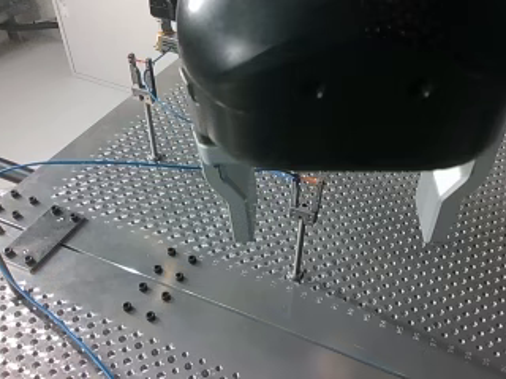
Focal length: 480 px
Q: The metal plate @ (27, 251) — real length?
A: 9.2 centimeters.
